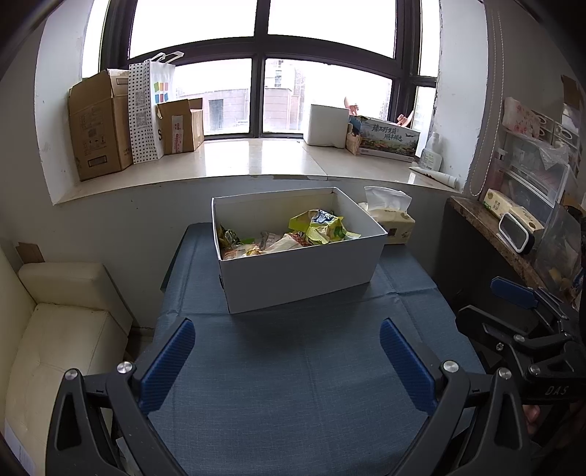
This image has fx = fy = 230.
Query: Is the claim 'the tissue pack is not on the left side of the photo' correct?
Result: Yes.
Query: Panning which way, left or right, would be sensible if you want the tissue pack centred in the shot?
Result: Right.
